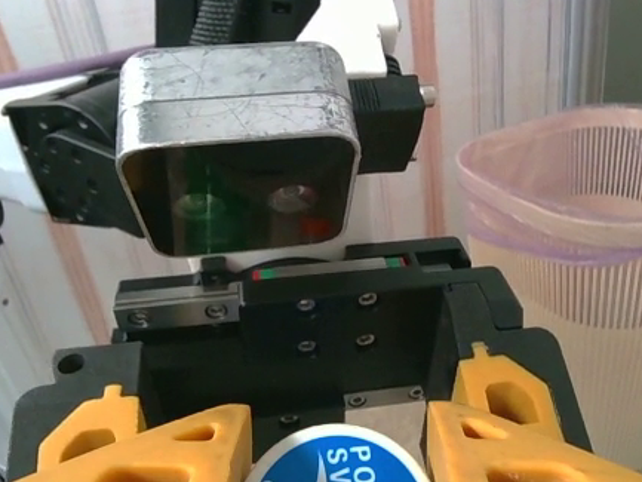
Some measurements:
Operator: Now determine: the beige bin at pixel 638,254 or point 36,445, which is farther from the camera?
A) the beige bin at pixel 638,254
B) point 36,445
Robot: A
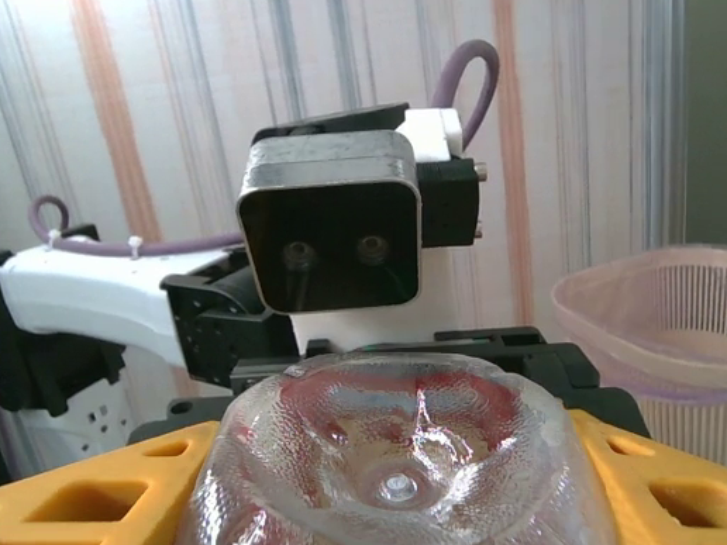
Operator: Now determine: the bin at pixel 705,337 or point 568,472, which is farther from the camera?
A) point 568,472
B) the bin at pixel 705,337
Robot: B
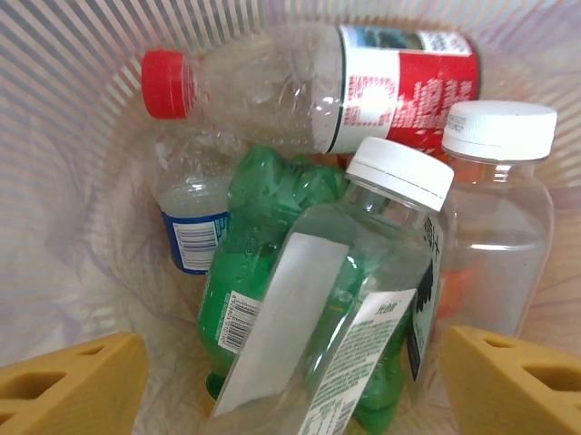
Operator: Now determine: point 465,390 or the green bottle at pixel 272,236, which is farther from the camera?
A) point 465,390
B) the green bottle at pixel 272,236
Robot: B
